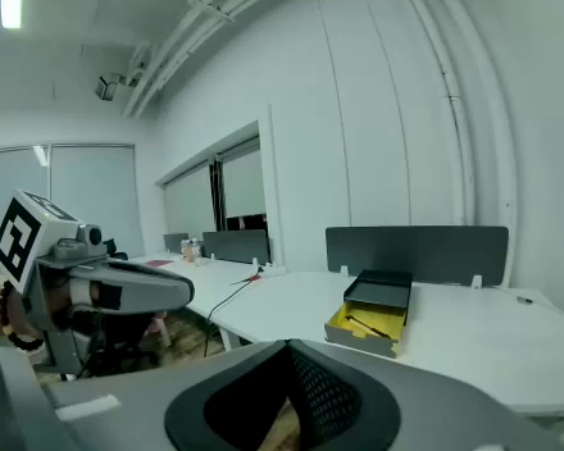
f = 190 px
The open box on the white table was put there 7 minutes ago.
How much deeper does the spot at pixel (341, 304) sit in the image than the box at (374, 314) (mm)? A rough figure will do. Roughly 106 mm.
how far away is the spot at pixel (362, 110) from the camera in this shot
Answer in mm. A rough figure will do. Roughly 892 mm.
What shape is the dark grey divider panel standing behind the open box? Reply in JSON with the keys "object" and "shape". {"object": "dark grey divider panel", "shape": "rectangular"}
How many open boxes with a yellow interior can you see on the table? There is one open box with a yellow interior on the table.
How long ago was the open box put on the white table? The open box was put on the white table 7 minutes ago.
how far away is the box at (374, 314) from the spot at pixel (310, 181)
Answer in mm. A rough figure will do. Roughly 797 mm.
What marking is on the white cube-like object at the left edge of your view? A black-and-white square fiducial-style pattern
